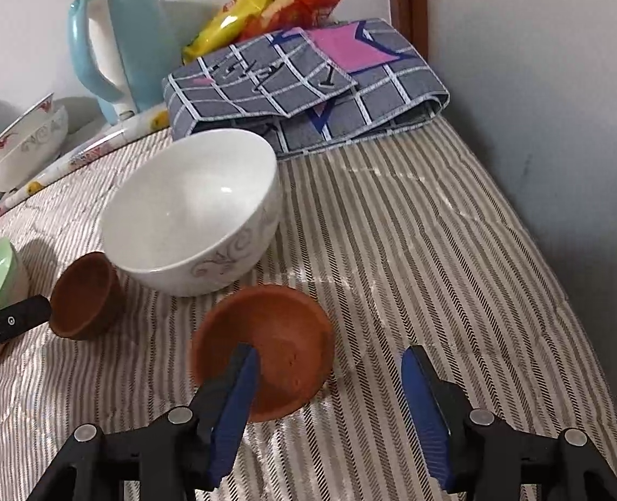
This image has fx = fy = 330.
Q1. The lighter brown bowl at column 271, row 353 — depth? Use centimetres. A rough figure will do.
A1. 16 centimetres

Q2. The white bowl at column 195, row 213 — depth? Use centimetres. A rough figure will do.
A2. 23 centimetres

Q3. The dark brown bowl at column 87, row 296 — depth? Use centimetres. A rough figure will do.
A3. 21 centimetres

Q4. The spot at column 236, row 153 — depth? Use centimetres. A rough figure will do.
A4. 22 centimetres

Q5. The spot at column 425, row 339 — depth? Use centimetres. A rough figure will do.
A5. 17 centimetres

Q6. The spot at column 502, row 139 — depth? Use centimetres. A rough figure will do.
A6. 37 centimetres

